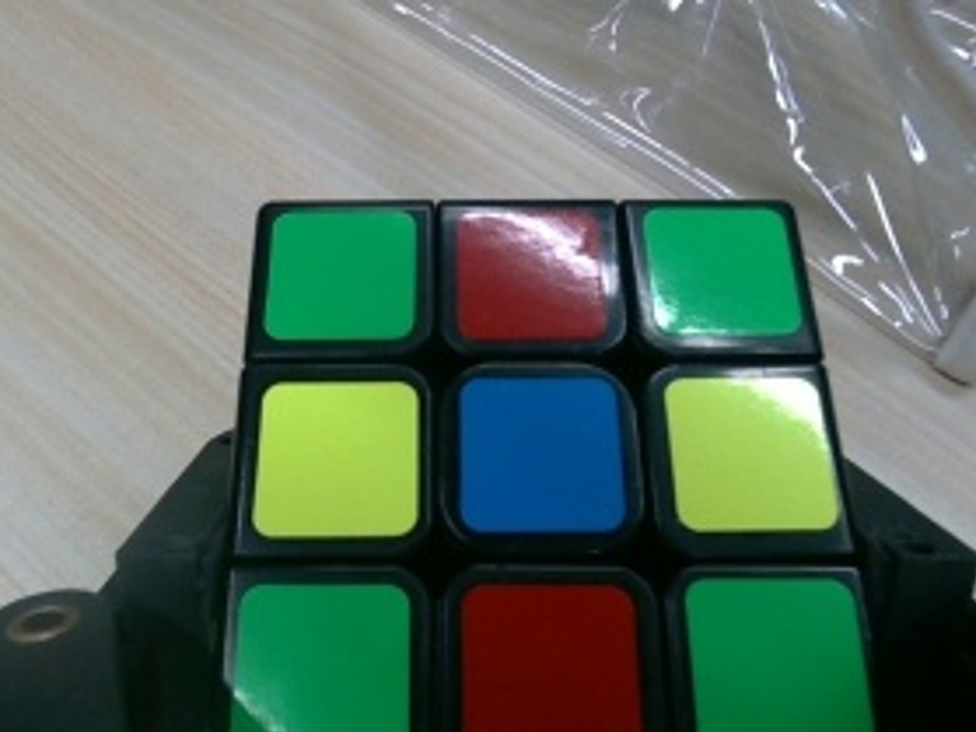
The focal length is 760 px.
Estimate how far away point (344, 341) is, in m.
0.070
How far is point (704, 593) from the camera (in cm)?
6.3
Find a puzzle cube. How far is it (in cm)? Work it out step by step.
Position in the image: (543, 488)
Edges: (236, 497), (848, 497)
Size in pixels = 848 - 236 = 612 px
Actual size ≈ 5.3 cm
Depth = focal length × actual size / size in pixels = 760 × 5.3 / 612 = 6.6 cm
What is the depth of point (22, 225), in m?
0.177
